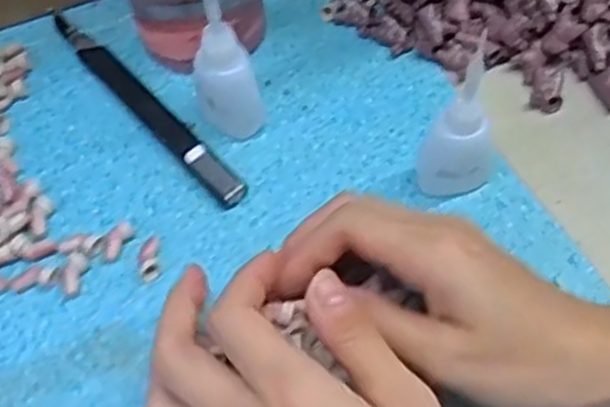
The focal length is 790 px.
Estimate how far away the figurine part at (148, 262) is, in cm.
35.8
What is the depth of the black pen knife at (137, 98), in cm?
40.4
